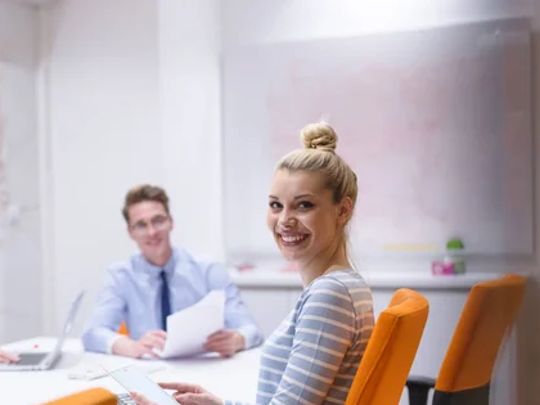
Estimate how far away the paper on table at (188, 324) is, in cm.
272.1
